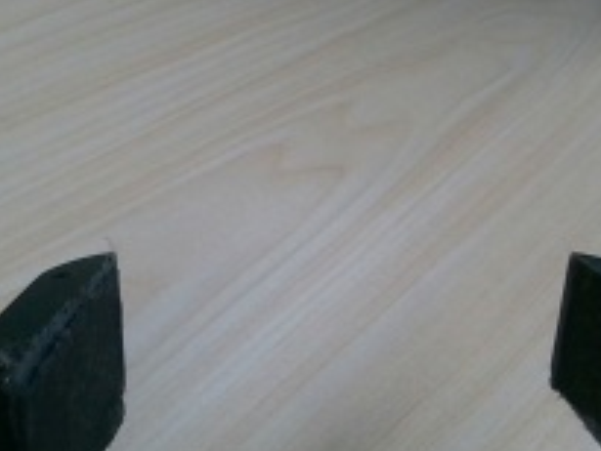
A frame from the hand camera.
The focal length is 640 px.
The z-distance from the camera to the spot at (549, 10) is 33.5cm.
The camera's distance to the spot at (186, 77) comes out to 24.9cm.
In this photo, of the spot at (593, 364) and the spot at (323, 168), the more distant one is the spot at (323, 168).
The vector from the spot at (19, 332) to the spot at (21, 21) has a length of 21.7cm.
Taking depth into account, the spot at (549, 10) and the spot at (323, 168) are 18.3cm apart.
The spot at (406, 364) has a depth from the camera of 18.2cm.
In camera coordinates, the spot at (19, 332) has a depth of 7.4cm.
